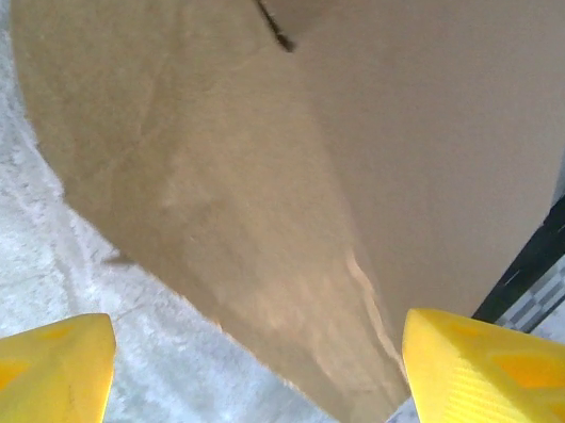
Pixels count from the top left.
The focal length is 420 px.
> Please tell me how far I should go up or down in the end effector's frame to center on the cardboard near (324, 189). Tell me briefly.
You'd move 2.2 centimeters up.
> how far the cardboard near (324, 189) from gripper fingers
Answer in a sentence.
Right now, the cardboard near (324, 189) is 4.0 centimeters from the gripper tips.
